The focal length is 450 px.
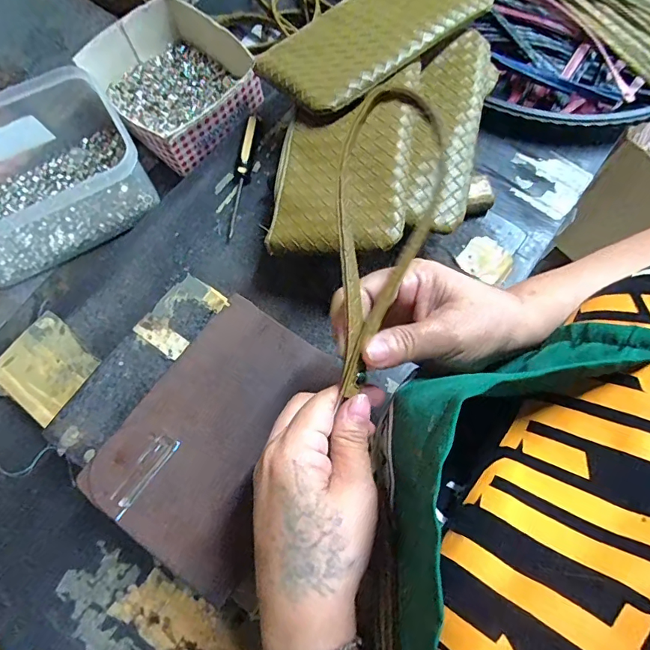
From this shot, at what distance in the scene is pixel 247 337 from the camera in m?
0.347

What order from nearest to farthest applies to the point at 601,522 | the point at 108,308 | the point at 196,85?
the point at 601,522
the point at 108,308
the point at 196,85

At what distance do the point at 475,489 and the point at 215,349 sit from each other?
0.722ft

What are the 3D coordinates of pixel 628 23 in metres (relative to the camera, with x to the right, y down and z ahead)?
(0.322, -0.319, 0.470)

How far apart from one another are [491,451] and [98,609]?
1.124ft

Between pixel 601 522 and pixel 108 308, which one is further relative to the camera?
pixel 108 308

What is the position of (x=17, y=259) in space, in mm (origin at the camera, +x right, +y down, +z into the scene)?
(-292, -62, 443)

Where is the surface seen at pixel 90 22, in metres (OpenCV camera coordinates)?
(-0.253, -0.327, 0.512)

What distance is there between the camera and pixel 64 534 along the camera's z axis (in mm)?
373

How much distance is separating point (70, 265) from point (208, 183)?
157 mm

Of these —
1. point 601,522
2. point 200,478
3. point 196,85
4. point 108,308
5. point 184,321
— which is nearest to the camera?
point 601,522

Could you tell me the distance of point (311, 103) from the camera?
0.373 m

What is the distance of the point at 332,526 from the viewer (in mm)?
182

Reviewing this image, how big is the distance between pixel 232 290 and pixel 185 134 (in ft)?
0.505

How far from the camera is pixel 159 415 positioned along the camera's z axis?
1.071 ft

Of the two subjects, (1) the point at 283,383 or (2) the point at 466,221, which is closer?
(1) the point at 283,383

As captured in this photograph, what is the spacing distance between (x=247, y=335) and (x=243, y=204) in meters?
0.157

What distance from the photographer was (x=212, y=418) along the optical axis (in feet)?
1.065

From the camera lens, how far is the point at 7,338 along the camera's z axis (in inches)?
17.08

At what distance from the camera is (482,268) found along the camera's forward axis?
1.350ft

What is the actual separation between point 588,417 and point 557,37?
47.9 centimetres

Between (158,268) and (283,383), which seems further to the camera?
(158,268)

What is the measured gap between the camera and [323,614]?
0.174 meters
